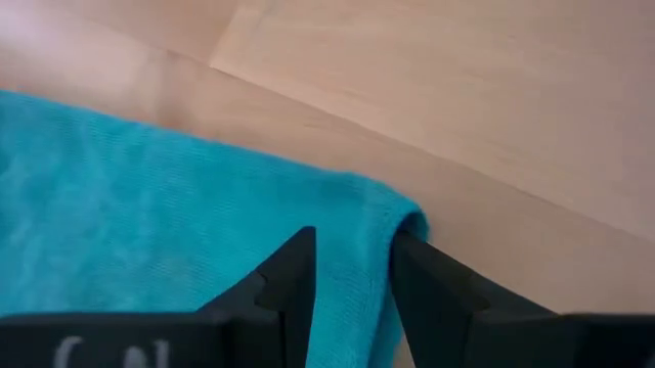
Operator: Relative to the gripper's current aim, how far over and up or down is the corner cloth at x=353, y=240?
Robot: Slide 0.1 centimetres left and 1.1 centimetres down.
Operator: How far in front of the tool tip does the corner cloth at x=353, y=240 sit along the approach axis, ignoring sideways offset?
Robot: Roughly 1.6 centimetres.
